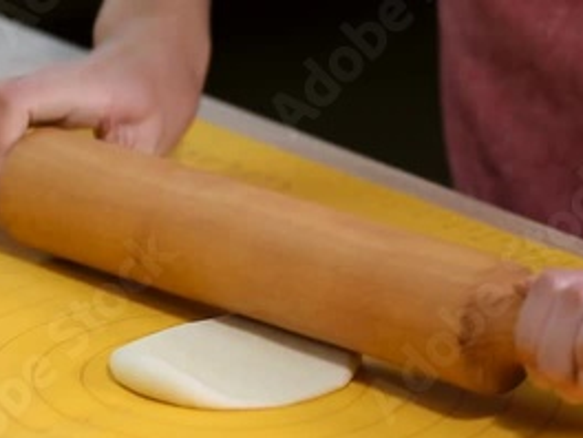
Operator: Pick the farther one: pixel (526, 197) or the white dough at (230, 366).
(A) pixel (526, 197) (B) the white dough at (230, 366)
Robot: A
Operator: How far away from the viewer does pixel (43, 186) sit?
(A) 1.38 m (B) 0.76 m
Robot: A
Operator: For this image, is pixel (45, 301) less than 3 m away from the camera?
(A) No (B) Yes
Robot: B
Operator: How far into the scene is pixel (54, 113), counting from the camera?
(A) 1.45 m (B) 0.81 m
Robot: A
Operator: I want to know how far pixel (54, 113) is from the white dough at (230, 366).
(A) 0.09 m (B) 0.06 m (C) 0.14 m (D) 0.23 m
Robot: D
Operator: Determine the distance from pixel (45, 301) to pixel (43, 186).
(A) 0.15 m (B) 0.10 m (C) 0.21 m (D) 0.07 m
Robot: D
